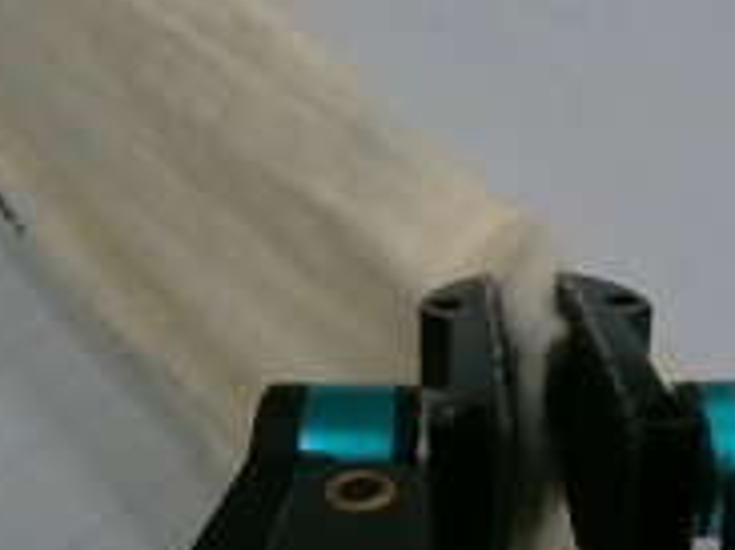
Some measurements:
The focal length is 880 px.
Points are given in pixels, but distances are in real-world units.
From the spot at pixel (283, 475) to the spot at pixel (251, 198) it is 49 millimeters.
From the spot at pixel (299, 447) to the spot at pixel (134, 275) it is 80 millimeters.
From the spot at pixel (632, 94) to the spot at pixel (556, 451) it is 122 millimeters.
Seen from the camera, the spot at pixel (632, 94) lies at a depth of 193 millimeters.
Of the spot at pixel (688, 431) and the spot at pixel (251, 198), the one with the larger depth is the spot at pixel (251, 198).
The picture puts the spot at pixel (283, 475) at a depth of 76 millimeters.
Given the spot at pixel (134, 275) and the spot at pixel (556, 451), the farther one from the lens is the spot at pixel (134, 275).
